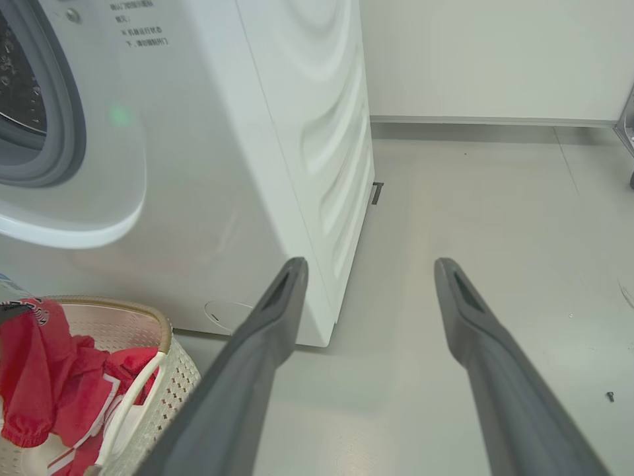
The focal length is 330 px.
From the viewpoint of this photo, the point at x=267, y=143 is 28.5 cm away.
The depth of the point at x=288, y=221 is 33.0 cm.
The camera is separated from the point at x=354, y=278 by 59.6 cm.
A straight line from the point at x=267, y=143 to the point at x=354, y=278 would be 36.3 cm long.
